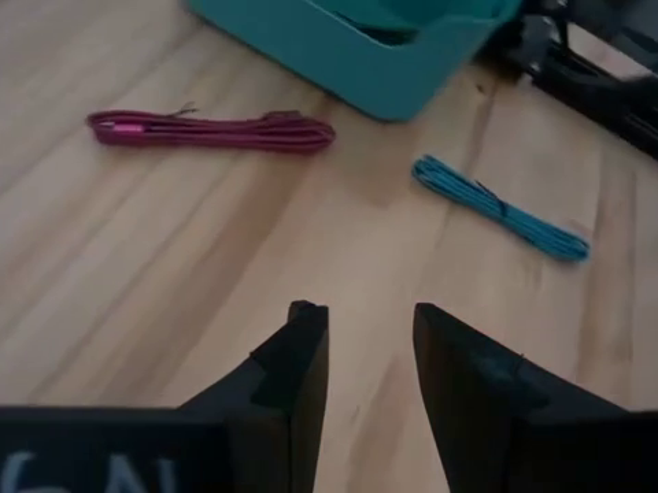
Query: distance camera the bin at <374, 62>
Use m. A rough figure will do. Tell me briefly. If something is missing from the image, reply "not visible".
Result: Its depth is about 0.33 m.
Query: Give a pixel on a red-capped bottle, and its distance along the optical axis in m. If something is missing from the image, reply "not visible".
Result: not visible
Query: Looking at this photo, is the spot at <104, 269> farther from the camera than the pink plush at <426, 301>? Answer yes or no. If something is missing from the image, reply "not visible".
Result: not visible
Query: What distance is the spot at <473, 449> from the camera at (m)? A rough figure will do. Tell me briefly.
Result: It's roughly 0.07 m from the lens.
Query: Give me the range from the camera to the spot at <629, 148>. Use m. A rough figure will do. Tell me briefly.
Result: The depth is 0.49 m.
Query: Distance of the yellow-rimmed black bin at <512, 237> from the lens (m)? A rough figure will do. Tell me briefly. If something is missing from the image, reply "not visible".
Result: not visible
